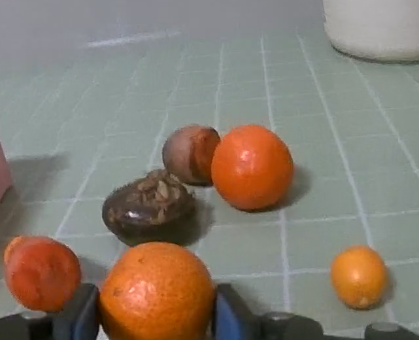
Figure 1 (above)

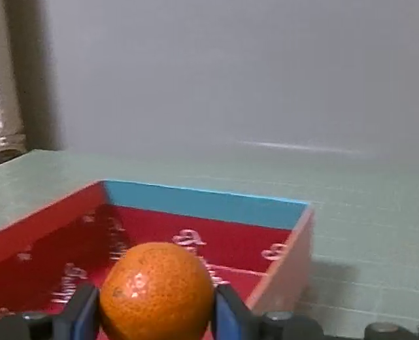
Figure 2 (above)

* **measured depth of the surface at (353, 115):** 555 mm.
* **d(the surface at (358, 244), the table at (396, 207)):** 91 mm.
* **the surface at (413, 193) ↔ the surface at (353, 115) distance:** 127 mm.
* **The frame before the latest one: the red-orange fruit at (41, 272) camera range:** 175 mm.
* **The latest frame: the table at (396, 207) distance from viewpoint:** 439 mm.
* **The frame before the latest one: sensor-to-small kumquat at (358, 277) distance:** 158 mm.
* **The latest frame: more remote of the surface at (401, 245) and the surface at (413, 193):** The surface at (413, 193).
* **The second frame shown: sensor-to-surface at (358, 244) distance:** 373 mm.
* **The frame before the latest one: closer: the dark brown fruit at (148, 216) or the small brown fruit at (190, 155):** The dark brown fruit.
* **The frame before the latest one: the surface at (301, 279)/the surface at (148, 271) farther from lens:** The surface at (301, 279).
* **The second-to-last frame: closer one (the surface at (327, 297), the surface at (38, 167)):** The surface at (327, 297).
